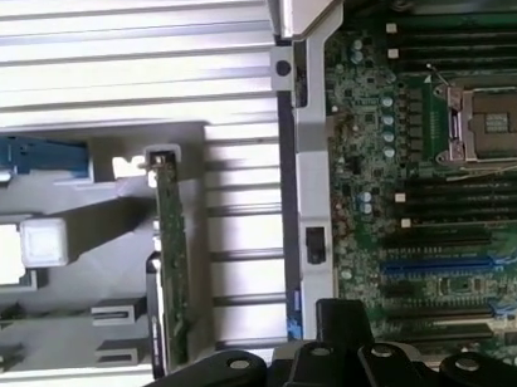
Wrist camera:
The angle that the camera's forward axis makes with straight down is 7 degrees.
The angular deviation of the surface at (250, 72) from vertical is 90 degrees.
